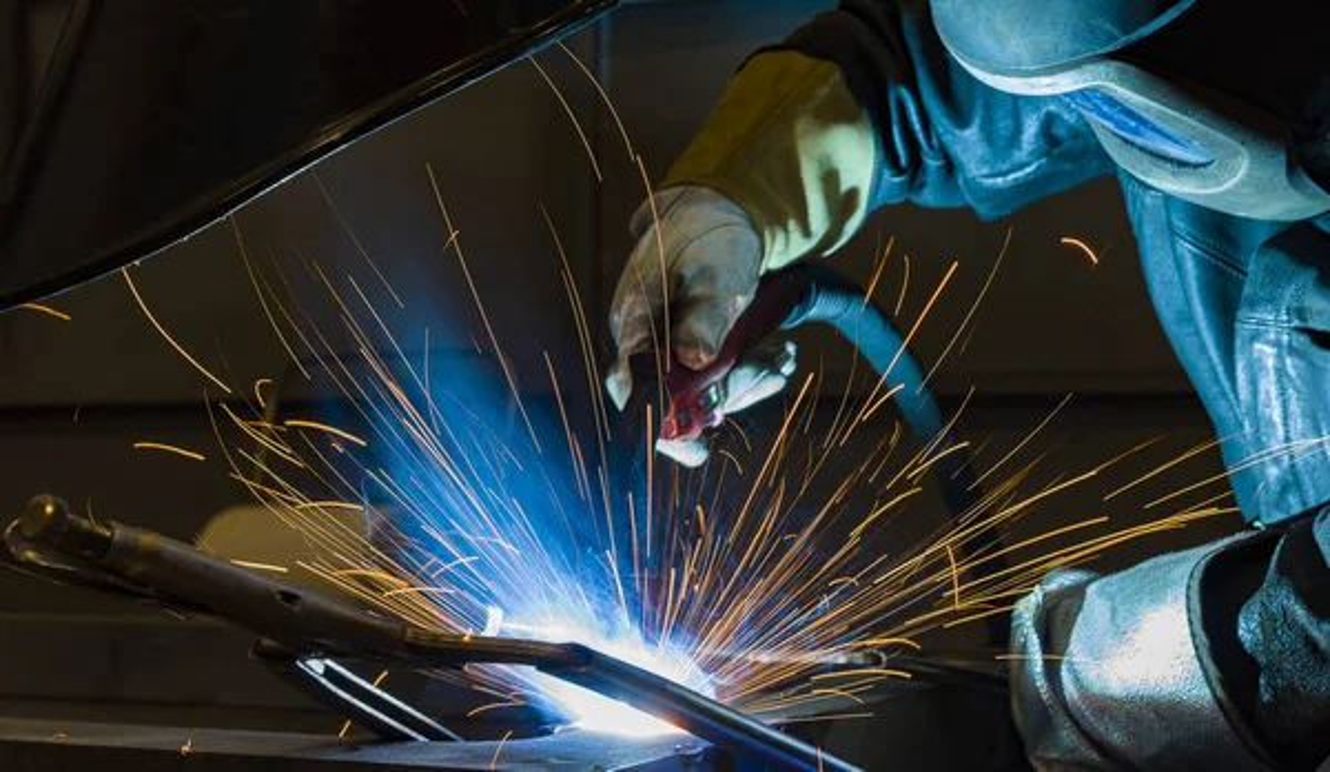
> Looking at this photo, what's the depth of the surface at (816,540)?
212 centimetres
> Compare the work glove near (741,225) with the surface at (1280,600): which one is closer to the camera?
the surface at (1280,600)
> Estimate the distance between the camera and the surface at (688,256).
139 centimetres
